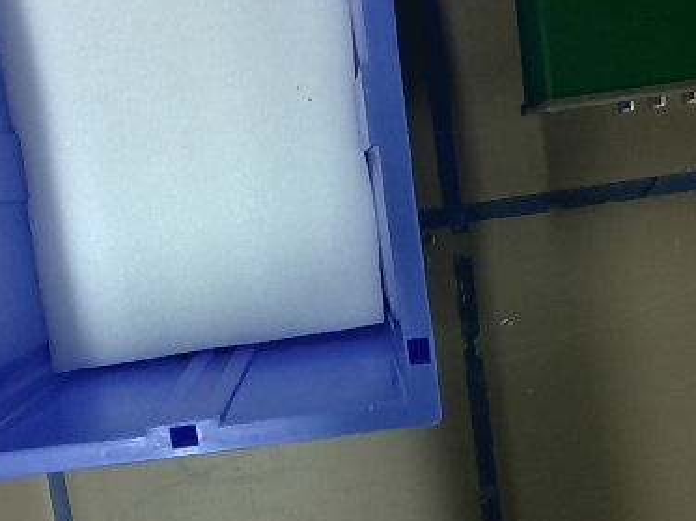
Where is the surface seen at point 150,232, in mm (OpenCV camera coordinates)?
(-100, -14, 436)

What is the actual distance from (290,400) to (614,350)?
0.201 meters

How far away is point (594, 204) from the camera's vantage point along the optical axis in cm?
46.0

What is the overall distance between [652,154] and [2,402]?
0.343 metres

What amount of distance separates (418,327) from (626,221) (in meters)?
0.181

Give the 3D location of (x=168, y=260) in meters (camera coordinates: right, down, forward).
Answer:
(-0.091, 0.000, 0.437)

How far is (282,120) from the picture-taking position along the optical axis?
43.1 cm

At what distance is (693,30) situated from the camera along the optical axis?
384 mm

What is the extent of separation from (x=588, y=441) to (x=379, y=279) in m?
0.151

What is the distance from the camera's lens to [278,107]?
0.430 metres

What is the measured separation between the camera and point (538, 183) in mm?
459

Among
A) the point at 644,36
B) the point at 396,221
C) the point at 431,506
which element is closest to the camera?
the point at 396,221

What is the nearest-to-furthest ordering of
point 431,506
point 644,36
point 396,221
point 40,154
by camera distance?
1. point 396,221
2. point 644,36
3. point 40,154
4. point 431,506

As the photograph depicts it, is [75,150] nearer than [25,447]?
No

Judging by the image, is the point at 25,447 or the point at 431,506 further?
the point at 431,506

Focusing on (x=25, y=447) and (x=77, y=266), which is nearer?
(x=25, y=447)

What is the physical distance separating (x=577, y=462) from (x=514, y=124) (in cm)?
18.7

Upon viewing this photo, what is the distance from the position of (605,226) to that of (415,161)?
106 mm

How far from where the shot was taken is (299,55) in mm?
427

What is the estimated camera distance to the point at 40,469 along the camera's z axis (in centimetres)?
34.2

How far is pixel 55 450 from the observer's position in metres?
0.342

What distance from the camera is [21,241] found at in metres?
0.422

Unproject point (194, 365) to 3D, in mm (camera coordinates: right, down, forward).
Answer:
(-76, 52, 426)
